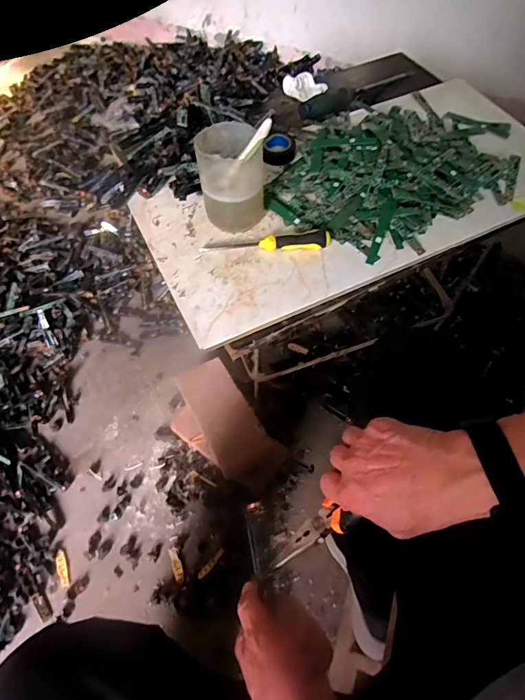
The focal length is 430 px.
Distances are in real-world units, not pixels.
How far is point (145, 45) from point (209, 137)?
125.3 centimetres

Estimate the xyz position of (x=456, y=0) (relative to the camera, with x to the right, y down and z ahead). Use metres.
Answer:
(0.476, -0.856, 1.042)

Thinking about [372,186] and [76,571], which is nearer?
[372,186]

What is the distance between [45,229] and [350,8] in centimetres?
100.7

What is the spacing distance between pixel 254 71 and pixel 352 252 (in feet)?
3.43

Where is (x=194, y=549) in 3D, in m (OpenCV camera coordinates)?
(-0.119, 0.351, 0.750)

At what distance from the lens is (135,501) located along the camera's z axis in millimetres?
788

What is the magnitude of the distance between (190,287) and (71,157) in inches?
37.41

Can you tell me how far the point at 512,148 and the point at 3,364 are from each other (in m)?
1.00

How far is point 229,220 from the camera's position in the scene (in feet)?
1.69

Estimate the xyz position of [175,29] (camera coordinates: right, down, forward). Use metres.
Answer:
(-0.277, -1.019, 1.355)

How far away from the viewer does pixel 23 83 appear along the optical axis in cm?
131.5

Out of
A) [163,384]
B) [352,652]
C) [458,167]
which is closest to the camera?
[458,167]

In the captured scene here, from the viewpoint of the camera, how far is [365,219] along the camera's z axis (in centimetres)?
53.5

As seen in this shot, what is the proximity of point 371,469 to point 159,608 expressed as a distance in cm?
56.4

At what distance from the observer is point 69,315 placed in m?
0.93

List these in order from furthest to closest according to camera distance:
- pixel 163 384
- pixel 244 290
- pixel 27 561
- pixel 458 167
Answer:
pixel 163 384, pixel 27 561, pixel 458 167, pixel 244 290

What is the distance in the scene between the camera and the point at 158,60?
1346 millimetres

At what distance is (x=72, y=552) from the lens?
740 mm

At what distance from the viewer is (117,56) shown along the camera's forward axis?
136.9 centimetres

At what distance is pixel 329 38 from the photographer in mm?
1224

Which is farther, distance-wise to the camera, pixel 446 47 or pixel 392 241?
pixel 446 47
